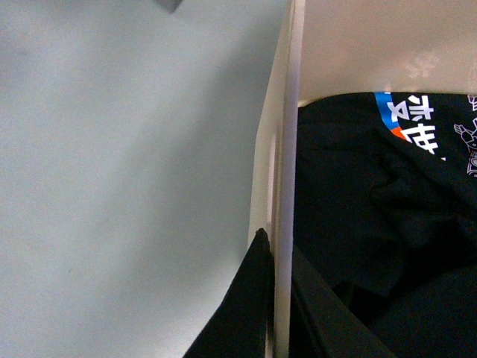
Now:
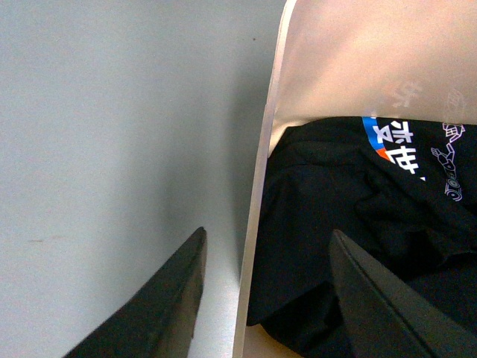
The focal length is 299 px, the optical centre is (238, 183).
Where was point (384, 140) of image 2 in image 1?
[399, 118]
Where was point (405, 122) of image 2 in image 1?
[424, 96]
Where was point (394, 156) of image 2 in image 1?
[411, 136]
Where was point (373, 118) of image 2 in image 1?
[388, 94]
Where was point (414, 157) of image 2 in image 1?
[433, 136]
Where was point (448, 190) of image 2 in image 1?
[470, 171]
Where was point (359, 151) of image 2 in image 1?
[374, 132]
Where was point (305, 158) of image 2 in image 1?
[313, 142]
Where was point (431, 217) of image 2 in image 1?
[457, 203]
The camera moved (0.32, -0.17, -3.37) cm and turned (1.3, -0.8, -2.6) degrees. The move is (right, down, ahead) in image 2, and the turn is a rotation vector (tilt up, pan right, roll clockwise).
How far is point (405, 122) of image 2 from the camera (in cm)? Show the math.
Match in image 1: (424, 96)
Lens distortion: small
With the camera's turn undone = (424, 96) rotated by (-1.3, 0.8, 2.6) degrees = (432, 111)
Disparity in x = 432 − 405 = 27 px
Pixels from centre = 432 − 238 = 194 px
Depth = (focal length × move right − pixels from centre × move ahead) / disparity = (299 × 0.32 − 194 × (-3.37)) / 27 = (95.68 − (-653.78)) / 27 = 749.46 / 27 = 27.8 cm
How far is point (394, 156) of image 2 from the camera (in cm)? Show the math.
Match in image 1: (411, 136)
Lens distortion: small
With the camera's turn undone = (411, 136) rotated by (-1.3, 0.8, 2.6) degrees = (418, 151)
Disparity in x = 418 − 394 = 24 px
Pixels from centre = 418 − 238 = 180 px
Depth = (focal length × move right − pixels from centre × move ahead) / disparity = (299 × 0.32 − 180 × (-3.37)) / 24 = (95.68 − (-606.6)) / 24 = 702.28 / 24 = 29.3 cm
